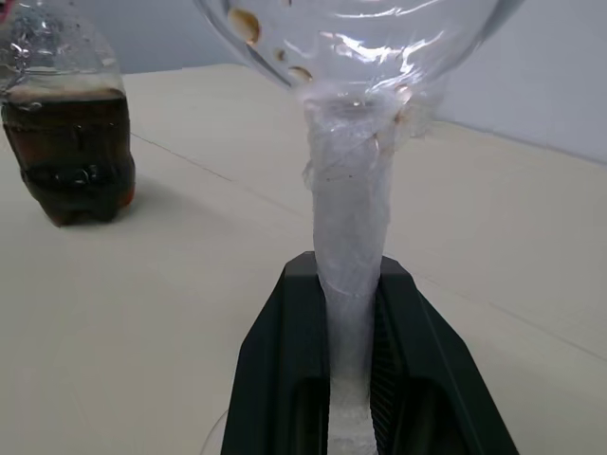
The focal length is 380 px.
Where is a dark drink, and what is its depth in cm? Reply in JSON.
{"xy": [68, 137], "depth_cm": 21.3}
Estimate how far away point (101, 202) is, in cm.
23.7
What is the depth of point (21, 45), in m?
0.189
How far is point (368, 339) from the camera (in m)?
0.072
